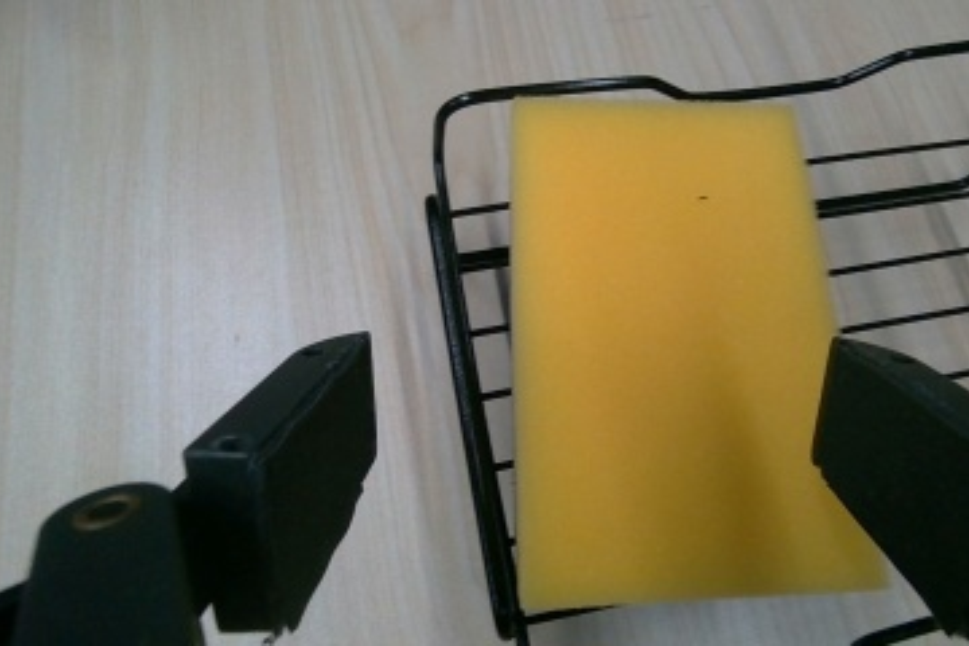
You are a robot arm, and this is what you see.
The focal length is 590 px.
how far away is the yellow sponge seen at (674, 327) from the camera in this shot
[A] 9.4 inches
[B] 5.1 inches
[B] 5.1 inches
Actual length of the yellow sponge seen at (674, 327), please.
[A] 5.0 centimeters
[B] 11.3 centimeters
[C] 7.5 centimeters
[B] 11.3 centimeters
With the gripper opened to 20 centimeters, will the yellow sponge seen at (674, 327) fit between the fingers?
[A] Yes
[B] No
[A] Yes
